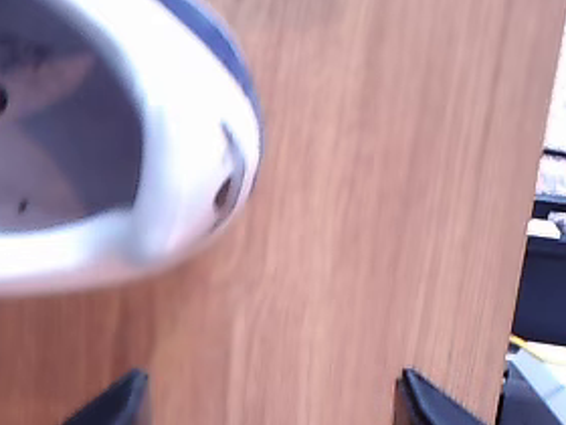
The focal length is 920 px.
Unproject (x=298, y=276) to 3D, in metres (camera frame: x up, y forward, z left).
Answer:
(-0.019, 0.271, -0.004)

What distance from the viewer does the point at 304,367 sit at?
0.277 meters

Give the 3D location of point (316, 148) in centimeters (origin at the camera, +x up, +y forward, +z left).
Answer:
(1.8, 26.3, -1.0)

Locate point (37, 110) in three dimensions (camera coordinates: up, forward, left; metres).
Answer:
(0.026, 0.233, 0.063)

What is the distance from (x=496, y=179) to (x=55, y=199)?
0.125 meters

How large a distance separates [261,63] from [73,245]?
9.2cm

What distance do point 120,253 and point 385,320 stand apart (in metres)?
0.118

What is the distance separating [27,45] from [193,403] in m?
0.117

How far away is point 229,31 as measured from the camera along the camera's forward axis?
255 millimetres

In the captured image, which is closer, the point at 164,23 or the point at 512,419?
the point at 164,23

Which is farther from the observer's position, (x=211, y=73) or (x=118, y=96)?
(x=118, y=96)

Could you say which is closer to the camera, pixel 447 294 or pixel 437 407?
pixel 437 407

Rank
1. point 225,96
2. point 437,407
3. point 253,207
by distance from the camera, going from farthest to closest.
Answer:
1. point 253,207
2. point 225,96
3. point 437,407

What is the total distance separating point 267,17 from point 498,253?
96 millimetres

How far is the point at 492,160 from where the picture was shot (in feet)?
0.874

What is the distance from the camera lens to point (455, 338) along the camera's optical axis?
0.909 feet

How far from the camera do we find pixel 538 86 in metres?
0.263

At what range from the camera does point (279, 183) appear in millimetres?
265

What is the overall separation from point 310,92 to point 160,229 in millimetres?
106

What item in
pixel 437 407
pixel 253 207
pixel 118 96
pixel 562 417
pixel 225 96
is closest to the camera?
pixel 437 407

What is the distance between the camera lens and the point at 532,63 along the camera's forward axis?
10.28 inches

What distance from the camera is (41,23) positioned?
22.8cm

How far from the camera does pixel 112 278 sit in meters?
0.191
